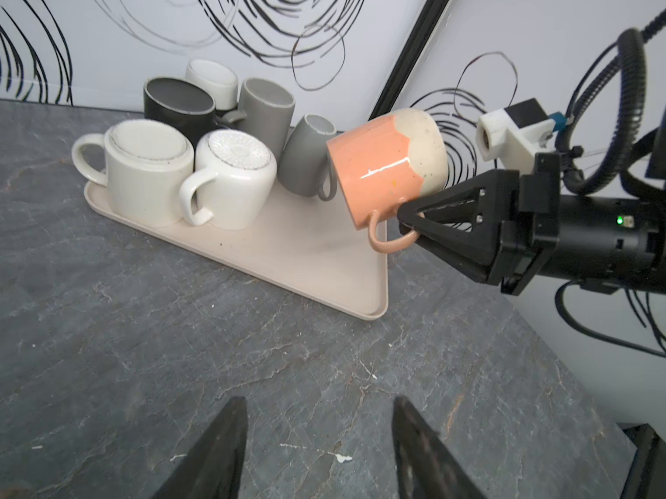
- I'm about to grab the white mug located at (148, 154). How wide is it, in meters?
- A grasp on the white mug located at (148, 154) requires a jaw opening of about 0.119 m.
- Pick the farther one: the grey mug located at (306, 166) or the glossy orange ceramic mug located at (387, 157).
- Of the grey mug located at (306, 166) and the glossy orange ceramic mug located at (387, 157), the one farther from the camera is the grey mug.
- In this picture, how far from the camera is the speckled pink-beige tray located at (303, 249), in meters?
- The speckled pink-beige tray located at (303, 249) appears at a camera distance of 0.404 m.
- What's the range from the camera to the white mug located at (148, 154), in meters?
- Looking through the camera, the white mug located at (148, 154) is about 0.291 m away.
